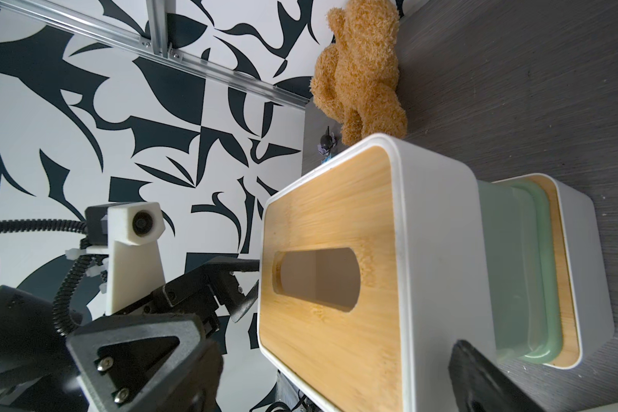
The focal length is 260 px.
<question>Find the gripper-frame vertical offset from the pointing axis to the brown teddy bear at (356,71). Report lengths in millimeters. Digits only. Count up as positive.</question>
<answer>82</answer>
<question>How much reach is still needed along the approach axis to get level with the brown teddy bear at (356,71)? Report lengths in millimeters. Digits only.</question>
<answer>430</answer>
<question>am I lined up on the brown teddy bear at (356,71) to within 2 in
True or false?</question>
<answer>False.</answer>
